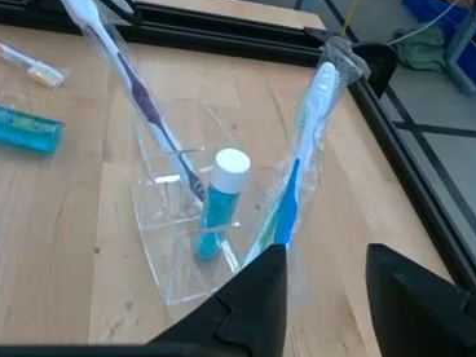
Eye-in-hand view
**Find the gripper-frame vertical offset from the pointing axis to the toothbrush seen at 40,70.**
2.2 cm up

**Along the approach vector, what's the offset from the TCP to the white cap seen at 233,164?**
Around 15.3 cm

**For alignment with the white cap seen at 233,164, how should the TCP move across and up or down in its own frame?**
4.3 cm to the left, 2.2 cm down

